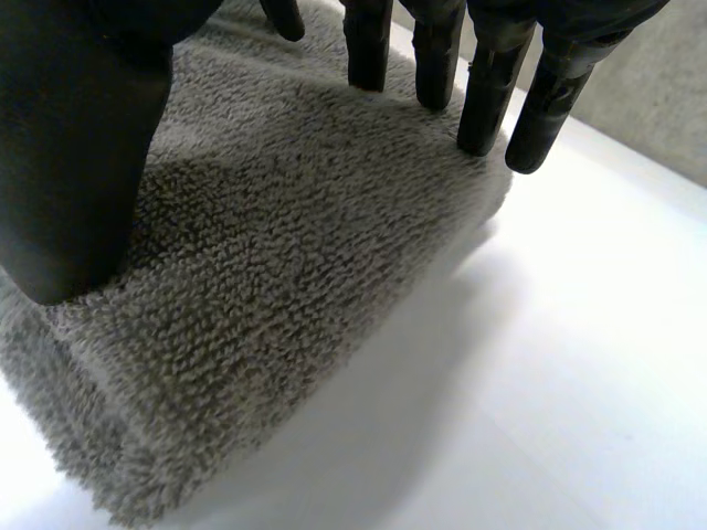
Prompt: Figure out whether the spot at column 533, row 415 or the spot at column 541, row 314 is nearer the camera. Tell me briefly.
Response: The spot at column 533, row 415.

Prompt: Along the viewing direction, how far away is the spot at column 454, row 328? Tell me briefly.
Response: Somewhere near 8.7 inches.

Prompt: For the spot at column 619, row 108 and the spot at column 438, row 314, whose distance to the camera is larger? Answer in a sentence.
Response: The more distant is the spot at column 619, row 108.

